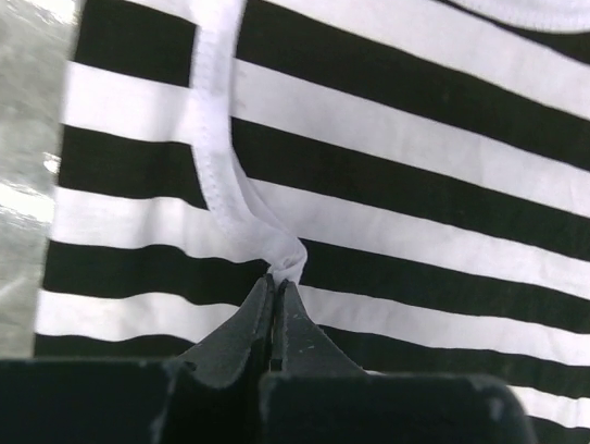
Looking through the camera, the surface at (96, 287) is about 0.16 m away.
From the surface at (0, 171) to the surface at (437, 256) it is 0.17 m.
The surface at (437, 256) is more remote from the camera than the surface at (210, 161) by 0.03 m.
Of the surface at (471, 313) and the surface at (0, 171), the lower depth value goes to the surface at (0, 171).
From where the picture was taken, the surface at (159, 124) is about 0.15 m away.
